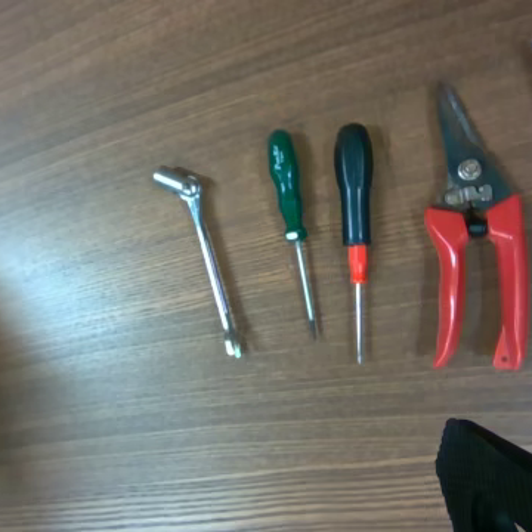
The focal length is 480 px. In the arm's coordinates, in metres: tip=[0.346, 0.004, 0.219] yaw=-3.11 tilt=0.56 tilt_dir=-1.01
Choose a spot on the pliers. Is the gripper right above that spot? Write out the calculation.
Pliers: pixel (475, 212)
Where the gripper would land: (316, 335)
Error right in the image ≈ 0.092 m
Error up in the image ≈ 0.075 m
Image right, in the arm's axes = (cos(yaw), sin(yaw)) = (cos(-3.11), sin(-3.11)) = (-1.000, -0.032)
Image up, in the arm's axes = (-sin(yaw), cos(yaw)) = (0.032, -1.000)
Move = error right × image right + error up × image up = 0.092 × (-1.000, -0.032) + 0.075 × (0.032, -1.000) = (-0.090, -0.078) m
Target = tip + move = (0.346, 0.004) + (-0.090, -0.078) = (0.256, -0.074) m
Distance to move = √((-0.090)² + (-0.078)²) = 0.119 m
Lined up (within 0.02 m)? 0.119 ≥ 0.02, so no
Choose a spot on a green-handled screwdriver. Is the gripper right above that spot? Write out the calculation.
Green-handled screwdriver: pixel (285, 169)
Where the gripper would land: (316, 335)
Error right in the image ≈ -0.017 m
Error up in the image ≈ 0.107 m
Image right, in the arm's axes = (cos(yaw), sin(yaw)) = (cos(-3.11), sin(-3.11)) = (-1.000, -0.032)
Image up, in the arm's axes = (-sin(yaw), cos(yaw)) = (0.032, -1.000)
Move = error right × image right + error up × image up = -0.017 × (-1.000, -0.032) + 0.107 × (0.032, -1.000) = (0.020, -0.106) m
Target = tip + move = (0.346, 0.004) + (0.020, -0.106) = (0.366, -0.102) m
Distance to move = √(0.020² + (-0.106)²) = 0.108 m
Lined up (within 0.02 m)? 0.108 ≥ 0.02, so no
